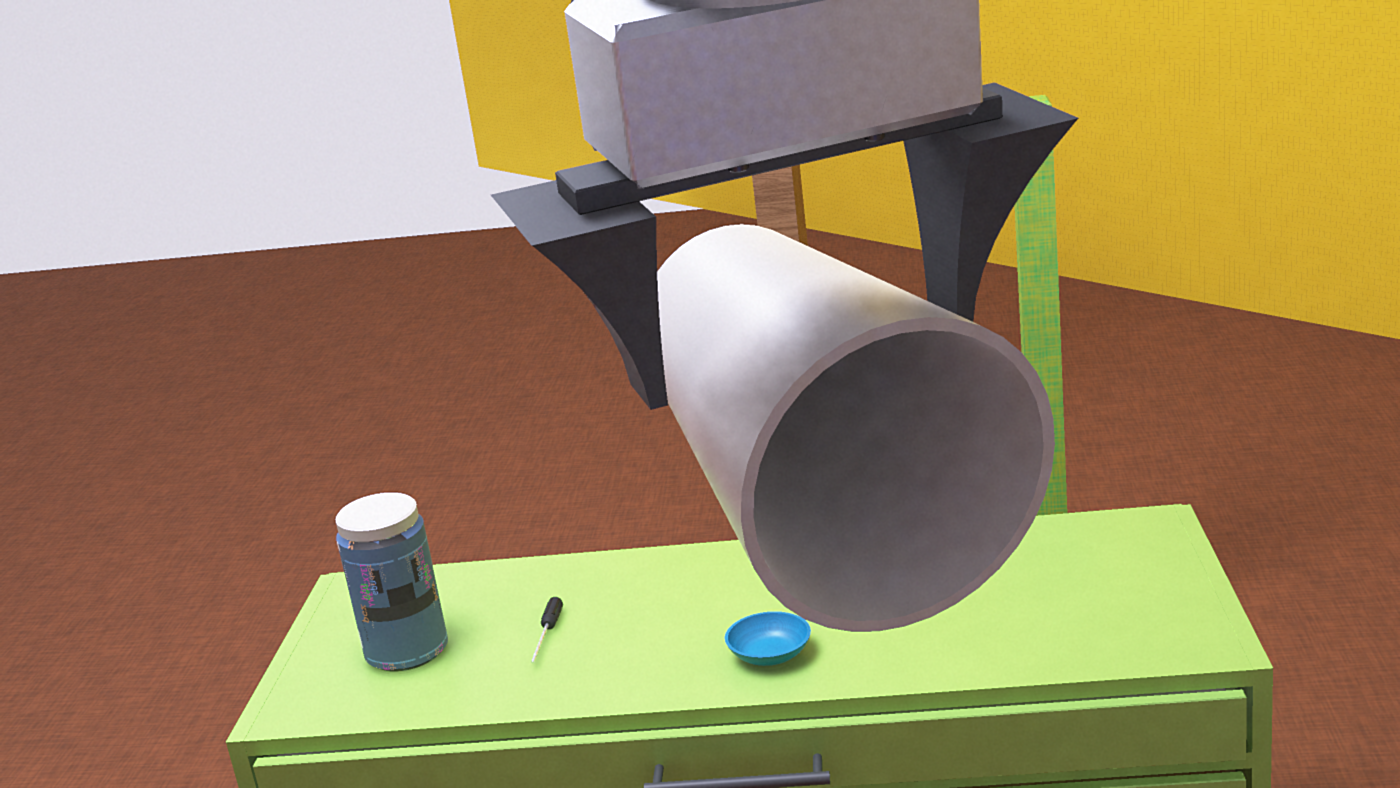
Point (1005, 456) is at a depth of 15.0 inches.
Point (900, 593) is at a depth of 14.9 inches.
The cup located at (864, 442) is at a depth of 16.7 inches.
